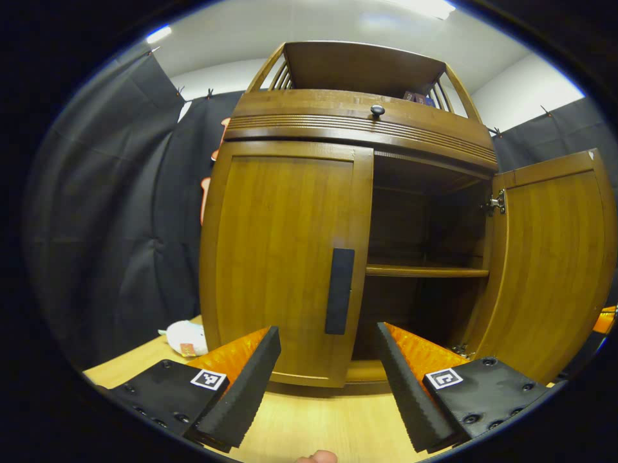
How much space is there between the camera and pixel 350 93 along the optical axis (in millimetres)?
324

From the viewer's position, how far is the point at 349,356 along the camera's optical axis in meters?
0.310

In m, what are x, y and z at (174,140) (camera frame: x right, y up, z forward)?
(-0.750, 0.561, 0.842)

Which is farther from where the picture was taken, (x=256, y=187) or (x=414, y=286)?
(x=414, y=286)

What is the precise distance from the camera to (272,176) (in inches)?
12.77

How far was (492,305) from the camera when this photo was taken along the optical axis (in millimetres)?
244

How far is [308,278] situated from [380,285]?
0.425m

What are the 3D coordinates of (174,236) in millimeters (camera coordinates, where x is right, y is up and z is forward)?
(-677, -27, 872)

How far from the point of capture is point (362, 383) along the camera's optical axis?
0.324 metres

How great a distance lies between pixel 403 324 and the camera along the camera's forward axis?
623mm

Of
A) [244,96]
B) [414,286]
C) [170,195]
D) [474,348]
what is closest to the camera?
[474,348]

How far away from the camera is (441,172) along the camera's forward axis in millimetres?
342

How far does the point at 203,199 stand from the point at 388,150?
2.737 ft

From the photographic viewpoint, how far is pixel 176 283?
86.5 centimetres

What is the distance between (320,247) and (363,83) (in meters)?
0.774

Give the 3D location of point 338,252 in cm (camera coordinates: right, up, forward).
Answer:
(4.2, -3.4, 29.4)

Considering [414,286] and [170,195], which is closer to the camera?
[414,286]

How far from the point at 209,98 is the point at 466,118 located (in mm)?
1285

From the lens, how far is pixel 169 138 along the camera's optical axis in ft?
2.699

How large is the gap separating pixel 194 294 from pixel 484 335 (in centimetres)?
118.5

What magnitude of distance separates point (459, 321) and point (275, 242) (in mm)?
458

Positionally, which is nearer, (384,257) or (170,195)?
(384,257)

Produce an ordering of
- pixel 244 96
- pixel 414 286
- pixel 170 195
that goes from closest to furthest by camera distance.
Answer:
1. pixel 244 96
2. pixel 414 286
3. pixel 170 195
